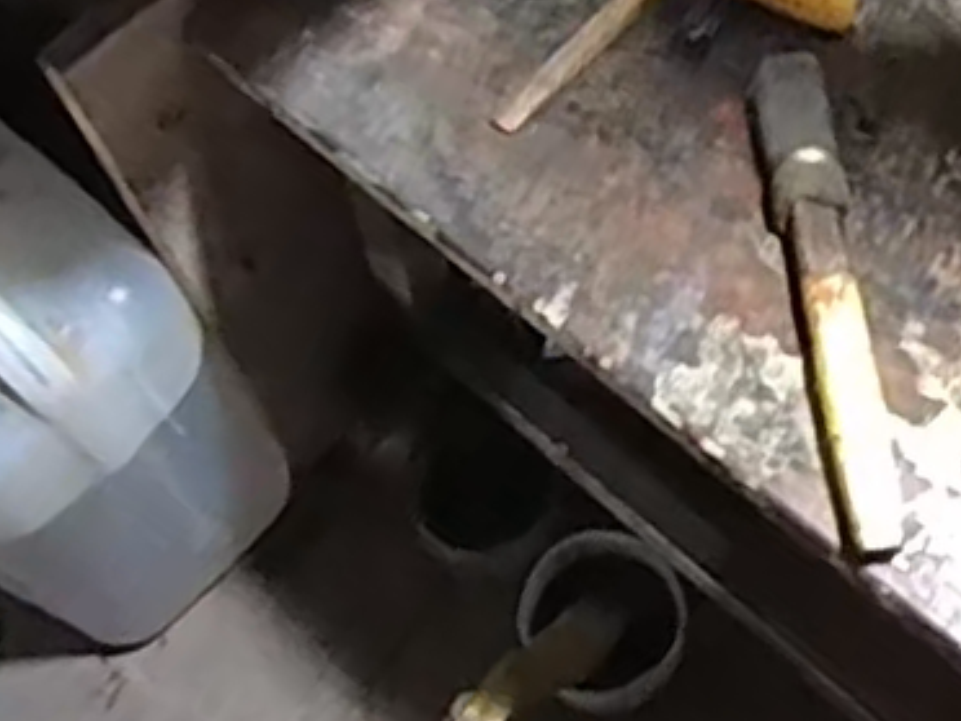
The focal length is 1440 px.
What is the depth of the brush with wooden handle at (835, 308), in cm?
50.5
